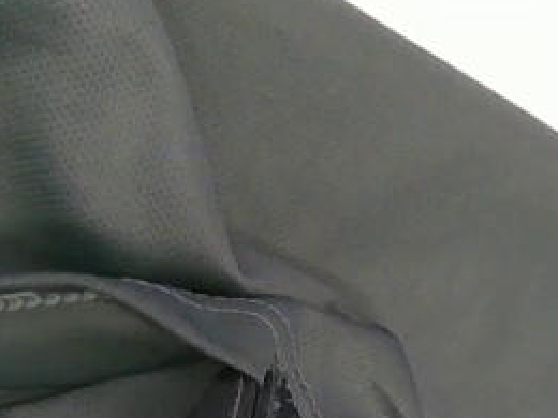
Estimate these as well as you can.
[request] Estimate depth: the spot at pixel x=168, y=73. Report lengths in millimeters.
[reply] 158
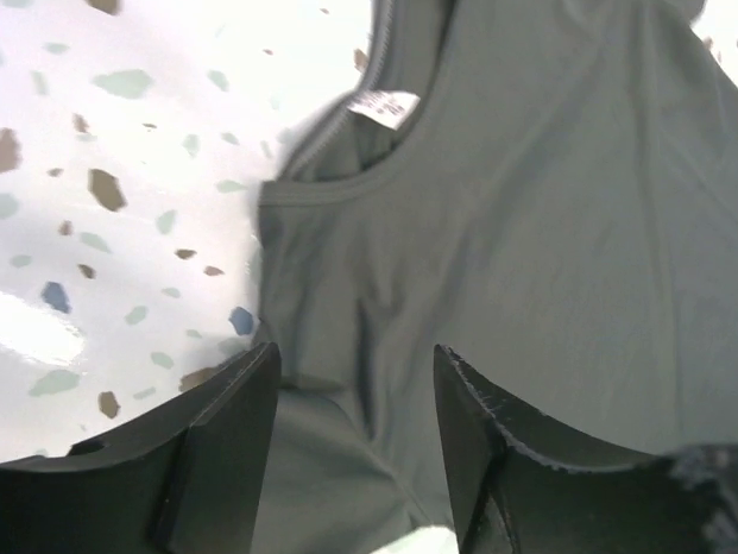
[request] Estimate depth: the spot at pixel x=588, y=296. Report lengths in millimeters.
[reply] 345
